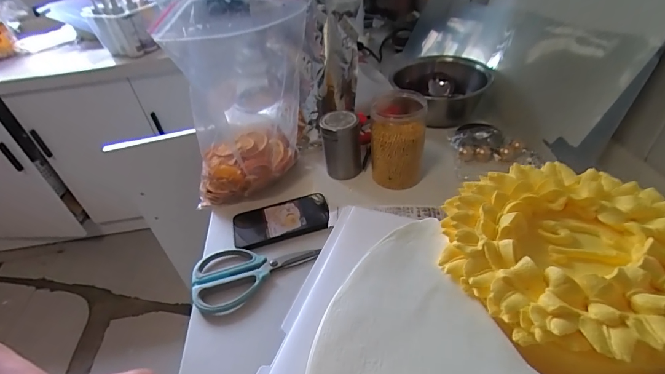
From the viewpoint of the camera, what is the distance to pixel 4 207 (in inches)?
56.53

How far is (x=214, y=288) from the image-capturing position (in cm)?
45.8

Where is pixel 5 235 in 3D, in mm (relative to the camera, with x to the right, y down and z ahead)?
(-1441, 215, 1550)

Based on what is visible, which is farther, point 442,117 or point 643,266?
point 442,117

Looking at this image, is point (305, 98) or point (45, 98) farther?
point (45, 98)

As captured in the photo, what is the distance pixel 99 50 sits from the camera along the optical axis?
1.391 m

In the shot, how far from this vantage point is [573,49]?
0.685 m

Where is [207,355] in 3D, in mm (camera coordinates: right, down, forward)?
(-146, 196, 410)

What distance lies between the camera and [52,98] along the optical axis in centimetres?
124.6

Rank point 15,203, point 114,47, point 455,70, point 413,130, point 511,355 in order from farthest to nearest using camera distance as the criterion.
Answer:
point 15,203 → point 114,47 → point 455,70 → point 413,130 → point 511,355

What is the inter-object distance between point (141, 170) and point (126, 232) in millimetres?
414

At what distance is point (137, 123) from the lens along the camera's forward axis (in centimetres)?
131.1

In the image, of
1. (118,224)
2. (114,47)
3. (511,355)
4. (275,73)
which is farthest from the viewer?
(118,224)

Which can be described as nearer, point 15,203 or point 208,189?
point 208,189

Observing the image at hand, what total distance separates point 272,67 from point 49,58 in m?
1.306

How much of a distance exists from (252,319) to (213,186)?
0.234 metres

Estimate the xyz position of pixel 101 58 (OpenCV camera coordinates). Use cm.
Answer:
(-92.6, -51.5, 140.9)

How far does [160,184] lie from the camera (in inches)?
58.94

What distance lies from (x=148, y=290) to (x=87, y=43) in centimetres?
113.1

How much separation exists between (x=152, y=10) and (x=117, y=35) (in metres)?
0.151

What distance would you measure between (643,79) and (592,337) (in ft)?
1.520

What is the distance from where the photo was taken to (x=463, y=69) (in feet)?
2.443

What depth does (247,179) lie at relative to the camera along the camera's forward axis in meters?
0.550
